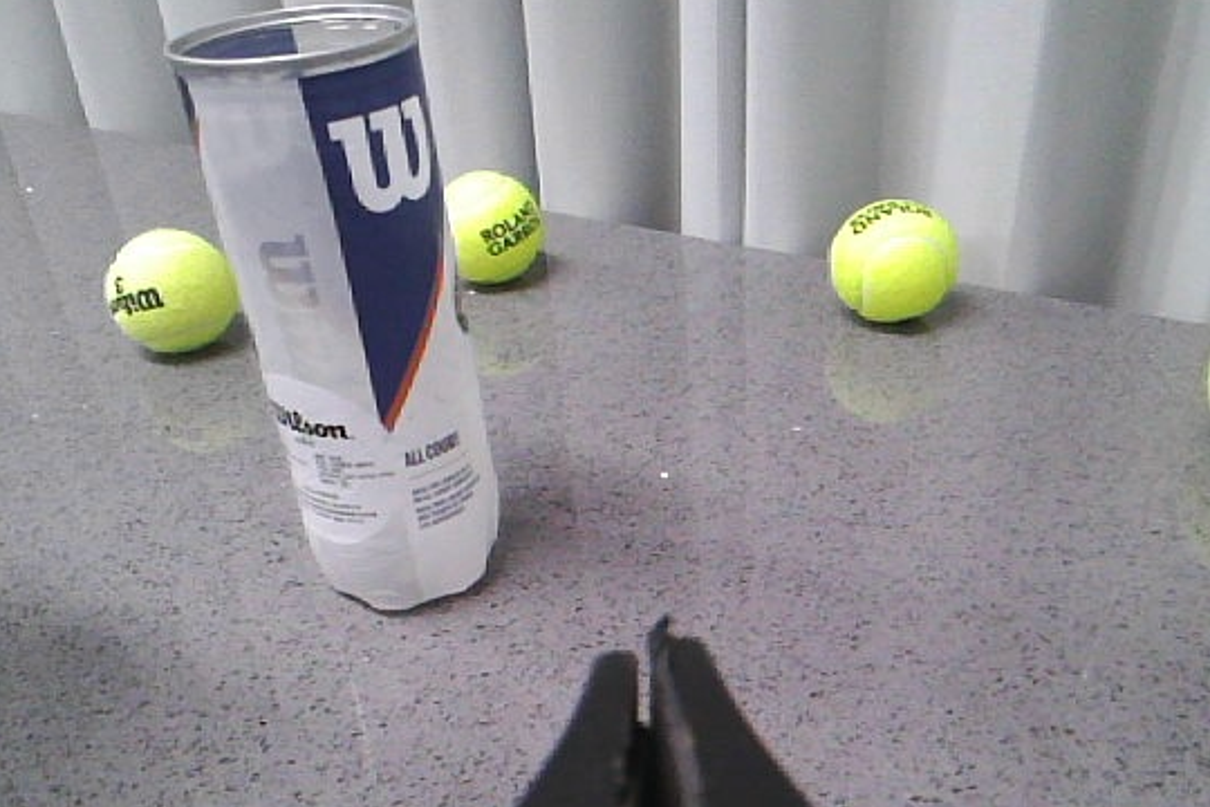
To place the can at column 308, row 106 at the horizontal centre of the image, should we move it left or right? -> right
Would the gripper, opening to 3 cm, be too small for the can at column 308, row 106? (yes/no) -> Yes.
